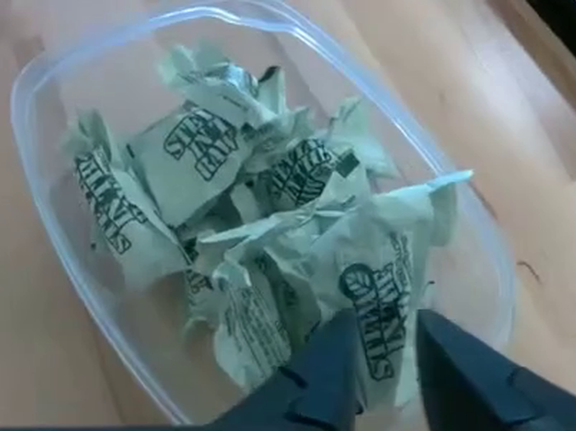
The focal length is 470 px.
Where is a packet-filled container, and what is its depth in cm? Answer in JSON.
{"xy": [99, 76], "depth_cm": 19.2}
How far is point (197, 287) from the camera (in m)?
0.130
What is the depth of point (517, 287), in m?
0.172
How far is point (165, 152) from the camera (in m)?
0.130
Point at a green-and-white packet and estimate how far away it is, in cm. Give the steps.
Location: (141, 241)
Endpoints: (92, 212), (140, 186)
Size in pixels = √((140 - 92)² + (212 - 186)²) = 55 px
Physical size ≈ 1.4 cm
Distance from the camera = focal length × physical size / size in pixels = 470 × 1.4 / 55 = 12.0 cm
